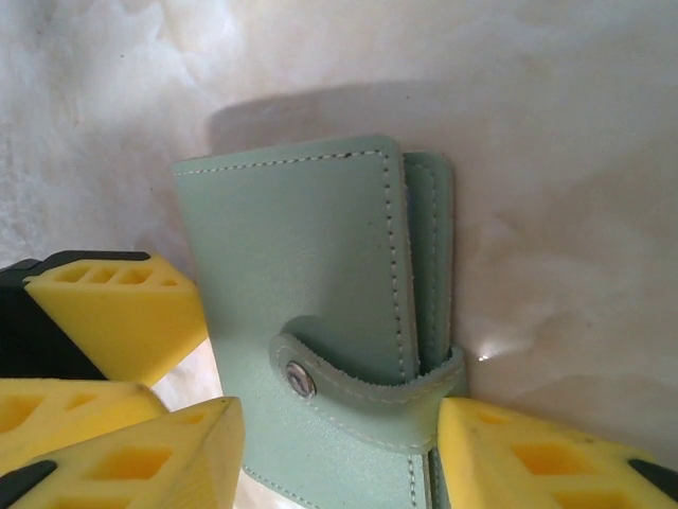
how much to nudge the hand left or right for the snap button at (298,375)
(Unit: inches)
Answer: left by 0.4
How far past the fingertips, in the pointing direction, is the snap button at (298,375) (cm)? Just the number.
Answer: 0.8
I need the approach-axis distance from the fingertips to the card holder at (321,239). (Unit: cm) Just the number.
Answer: 1.3
